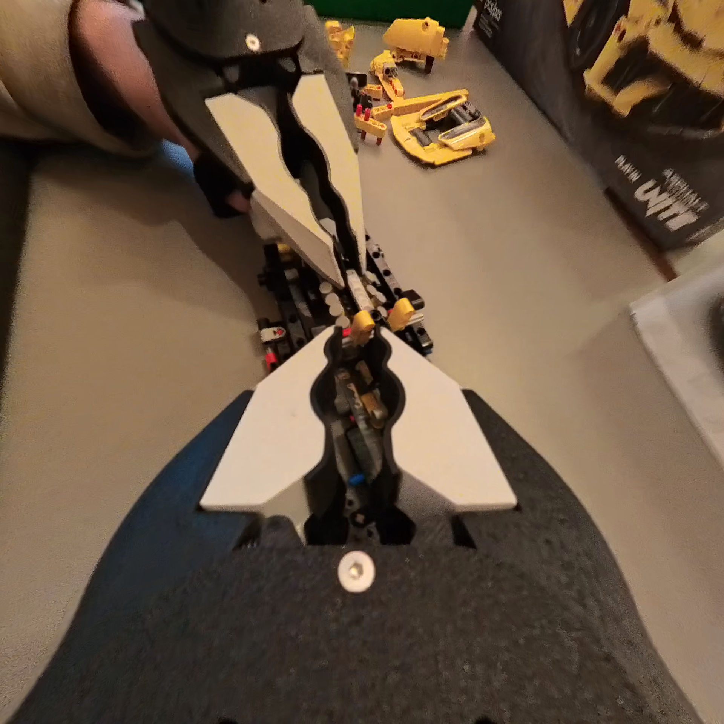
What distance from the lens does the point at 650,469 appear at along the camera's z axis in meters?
0.21

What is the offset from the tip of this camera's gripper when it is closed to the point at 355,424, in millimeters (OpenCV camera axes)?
(-3, 52, 27)

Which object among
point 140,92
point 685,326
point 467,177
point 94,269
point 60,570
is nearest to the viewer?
point 60,570

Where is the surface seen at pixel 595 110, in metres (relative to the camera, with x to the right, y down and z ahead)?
(0.237, -0.255, 0.308)

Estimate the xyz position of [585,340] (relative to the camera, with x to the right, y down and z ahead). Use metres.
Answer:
(0.178, -0.017, 0.242)

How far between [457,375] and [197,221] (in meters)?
0.22

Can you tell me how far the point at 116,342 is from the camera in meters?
0.18

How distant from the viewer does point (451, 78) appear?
35.4cm

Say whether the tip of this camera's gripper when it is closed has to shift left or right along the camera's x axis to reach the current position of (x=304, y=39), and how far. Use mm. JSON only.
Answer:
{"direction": "left", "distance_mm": 29}

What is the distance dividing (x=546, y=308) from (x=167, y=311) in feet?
0.92

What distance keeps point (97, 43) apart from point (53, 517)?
0.26m

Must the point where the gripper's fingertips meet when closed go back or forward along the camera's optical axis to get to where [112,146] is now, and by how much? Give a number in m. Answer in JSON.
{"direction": "forward", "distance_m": 0.064}

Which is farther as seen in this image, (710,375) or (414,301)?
(710,375)

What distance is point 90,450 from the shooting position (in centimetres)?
16.1

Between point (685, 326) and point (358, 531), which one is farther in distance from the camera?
point (685, 326)

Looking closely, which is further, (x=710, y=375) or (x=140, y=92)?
(x=710, y=375)

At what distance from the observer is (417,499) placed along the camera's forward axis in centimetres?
6.8

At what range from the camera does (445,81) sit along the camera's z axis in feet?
1.15

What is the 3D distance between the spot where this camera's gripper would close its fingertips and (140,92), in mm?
185

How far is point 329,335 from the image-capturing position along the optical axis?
0.12 m

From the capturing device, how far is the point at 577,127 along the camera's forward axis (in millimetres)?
326

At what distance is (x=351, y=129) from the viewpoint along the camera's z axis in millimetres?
165

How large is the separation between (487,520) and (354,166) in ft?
0.58

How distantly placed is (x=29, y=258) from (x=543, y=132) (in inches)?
19.02

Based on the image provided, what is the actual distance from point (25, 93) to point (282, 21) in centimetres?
17.2

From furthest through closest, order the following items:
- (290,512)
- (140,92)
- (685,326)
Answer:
(685,326), (140,92), (290,512)

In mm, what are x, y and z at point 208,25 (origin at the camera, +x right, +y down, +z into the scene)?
(-67, -146, 132)
